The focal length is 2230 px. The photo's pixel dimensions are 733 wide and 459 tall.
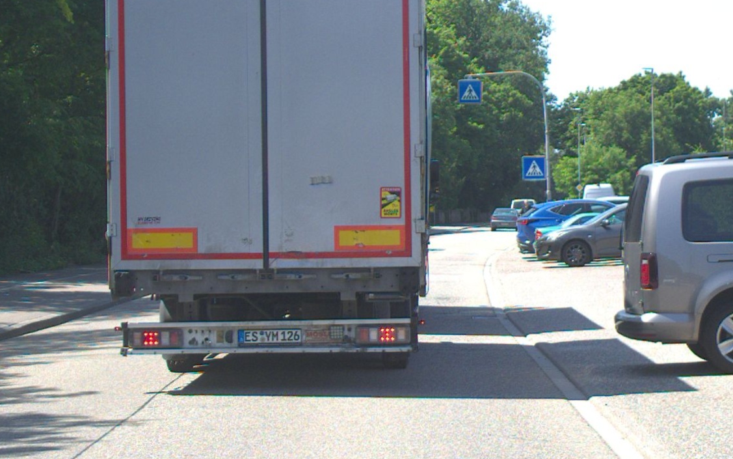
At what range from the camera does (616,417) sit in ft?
52.6

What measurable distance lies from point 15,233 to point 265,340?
110 ft

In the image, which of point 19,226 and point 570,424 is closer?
point 570,424

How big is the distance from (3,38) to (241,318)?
29.9 meters

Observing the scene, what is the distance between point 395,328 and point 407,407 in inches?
44.5

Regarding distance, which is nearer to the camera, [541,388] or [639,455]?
[639,455]

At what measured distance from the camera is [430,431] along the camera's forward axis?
582 inches

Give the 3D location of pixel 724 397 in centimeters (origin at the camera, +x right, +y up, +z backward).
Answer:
(269, -125, -1678)

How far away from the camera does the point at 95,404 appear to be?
56.0ft

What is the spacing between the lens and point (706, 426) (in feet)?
48.6

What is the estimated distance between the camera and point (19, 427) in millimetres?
15463

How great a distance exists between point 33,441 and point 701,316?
666cm

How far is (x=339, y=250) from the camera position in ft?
57.0

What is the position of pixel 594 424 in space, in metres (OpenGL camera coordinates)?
(1.56, -1.33, -15.30)

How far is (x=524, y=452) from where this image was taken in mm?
13528

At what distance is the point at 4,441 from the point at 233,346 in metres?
3.49

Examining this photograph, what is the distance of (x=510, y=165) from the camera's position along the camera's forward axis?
76978mm

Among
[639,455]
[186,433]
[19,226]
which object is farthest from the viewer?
[19,226]

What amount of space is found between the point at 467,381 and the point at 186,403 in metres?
2.96

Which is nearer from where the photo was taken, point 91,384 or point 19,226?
point 91,384

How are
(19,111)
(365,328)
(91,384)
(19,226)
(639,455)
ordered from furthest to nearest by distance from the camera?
(19,226) → (19,111) → (91,384) → (365,328) → (639,455)

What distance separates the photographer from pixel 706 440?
1403cm

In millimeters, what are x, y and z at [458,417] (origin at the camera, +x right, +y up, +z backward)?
(649, -1315, -15734)
